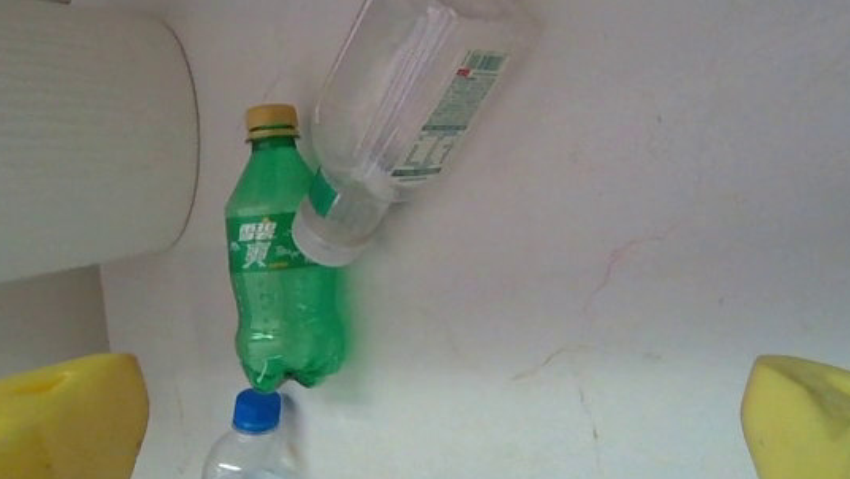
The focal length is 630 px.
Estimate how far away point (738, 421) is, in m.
0.211
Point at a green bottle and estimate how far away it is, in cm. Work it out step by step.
Pixel: (284, 275)
Opposite edges: (271, 105), (295, 379)
Size in the image = sqrt((295 - 271)^2 + (379 - 105)^2) = 275 px
Real size ≈ 15.5 cm
Distance from the camera = focal length * real size / size in the image = 630 * 15.5 / 275 = 35.5 cm
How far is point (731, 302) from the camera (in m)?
0.212
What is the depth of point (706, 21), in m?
0.214
